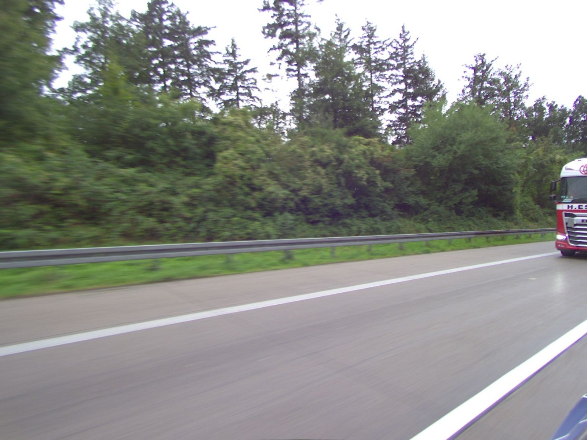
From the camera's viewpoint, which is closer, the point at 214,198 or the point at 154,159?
the point at 214,198

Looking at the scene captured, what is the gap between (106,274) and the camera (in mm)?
8099

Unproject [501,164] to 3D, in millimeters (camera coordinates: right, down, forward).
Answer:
(14880, -3801, 25648)

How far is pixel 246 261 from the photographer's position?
35.2 ft

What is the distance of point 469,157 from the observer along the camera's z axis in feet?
81.1

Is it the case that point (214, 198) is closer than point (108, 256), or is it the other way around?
point (108, 256)

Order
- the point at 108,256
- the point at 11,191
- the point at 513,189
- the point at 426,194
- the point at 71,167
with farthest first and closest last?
the point at 513,189 → the point at 426,194 → the point at 71,167 → the point at 11,191 → the point at 108,256

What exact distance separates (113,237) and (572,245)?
52.5ft

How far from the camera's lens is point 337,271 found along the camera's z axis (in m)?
9.65

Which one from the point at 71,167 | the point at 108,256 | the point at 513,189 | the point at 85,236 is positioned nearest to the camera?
the point at 108,256

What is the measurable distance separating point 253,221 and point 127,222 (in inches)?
191

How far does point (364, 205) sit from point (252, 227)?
8154 mm

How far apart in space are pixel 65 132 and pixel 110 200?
499 cm

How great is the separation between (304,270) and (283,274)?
878 mm

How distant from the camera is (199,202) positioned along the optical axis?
46.2ft

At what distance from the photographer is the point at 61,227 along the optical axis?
36.6 ft

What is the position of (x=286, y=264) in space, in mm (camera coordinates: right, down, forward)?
(-201, 1253, 10672)

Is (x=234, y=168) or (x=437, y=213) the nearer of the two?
(x=234, y=168)

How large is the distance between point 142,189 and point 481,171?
75.9 feet

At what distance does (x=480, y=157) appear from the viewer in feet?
79.6

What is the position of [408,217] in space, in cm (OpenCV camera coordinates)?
(760, -16, 2378)

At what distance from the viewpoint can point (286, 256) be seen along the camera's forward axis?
11.2 metres

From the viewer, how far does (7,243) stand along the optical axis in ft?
32.2
